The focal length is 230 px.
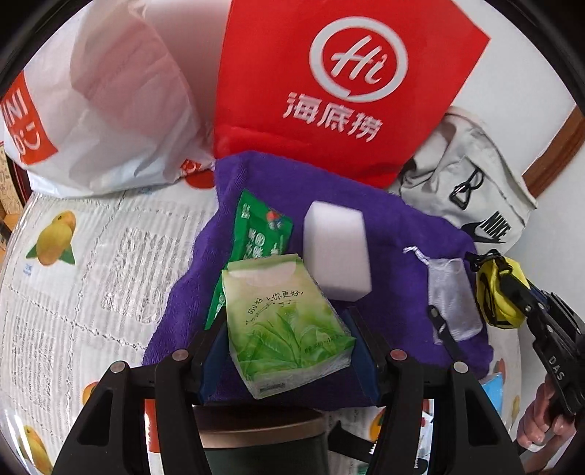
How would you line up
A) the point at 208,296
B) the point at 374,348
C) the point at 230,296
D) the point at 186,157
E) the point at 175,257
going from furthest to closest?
the point at 186,157 → the point at 175,257 → the point at 208,296 → the point at 230,296 → the point at 374,348

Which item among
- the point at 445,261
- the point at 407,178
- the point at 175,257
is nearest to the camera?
the point at 175,257

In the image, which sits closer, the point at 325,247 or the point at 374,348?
the point at 374,348

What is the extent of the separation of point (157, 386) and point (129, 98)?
0.586ft

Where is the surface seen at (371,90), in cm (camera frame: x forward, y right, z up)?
(15.2, 7.4, 14.6)

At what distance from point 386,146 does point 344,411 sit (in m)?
0.261

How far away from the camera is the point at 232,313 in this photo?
4.06 inches

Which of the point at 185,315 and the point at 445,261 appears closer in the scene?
the point at 185,315

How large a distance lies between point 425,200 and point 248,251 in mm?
249

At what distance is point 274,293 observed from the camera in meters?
0.113

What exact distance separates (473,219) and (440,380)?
0.294 m

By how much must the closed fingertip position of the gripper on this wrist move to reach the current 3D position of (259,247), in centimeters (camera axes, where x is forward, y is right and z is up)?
(4.3, -2.3, 4.0)

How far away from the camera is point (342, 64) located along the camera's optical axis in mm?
131

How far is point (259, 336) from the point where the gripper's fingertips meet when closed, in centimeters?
3.7

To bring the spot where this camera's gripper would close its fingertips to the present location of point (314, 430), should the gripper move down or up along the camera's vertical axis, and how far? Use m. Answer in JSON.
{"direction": "down", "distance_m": 0.056}

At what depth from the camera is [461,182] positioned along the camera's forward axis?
0.223 metres

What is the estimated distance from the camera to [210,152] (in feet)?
0.750

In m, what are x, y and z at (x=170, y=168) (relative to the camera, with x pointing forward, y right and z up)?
(0.188, -0.117, 0.084)

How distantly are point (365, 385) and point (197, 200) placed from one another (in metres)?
0.205

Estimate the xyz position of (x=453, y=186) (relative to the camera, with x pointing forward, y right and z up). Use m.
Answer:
(0.229, 0.219, 0.089)

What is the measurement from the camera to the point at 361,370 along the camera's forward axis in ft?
0.273

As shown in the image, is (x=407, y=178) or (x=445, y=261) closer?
(x=445, y=261)

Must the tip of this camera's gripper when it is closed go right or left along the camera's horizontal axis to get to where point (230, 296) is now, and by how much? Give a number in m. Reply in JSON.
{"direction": "left", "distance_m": 0.029}

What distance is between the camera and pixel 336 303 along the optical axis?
0.601ft

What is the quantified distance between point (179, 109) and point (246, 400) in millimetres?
237

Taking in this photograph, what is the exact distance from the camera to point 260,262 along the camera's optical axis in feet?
0.422

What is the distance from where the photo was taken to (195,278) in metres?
0.132
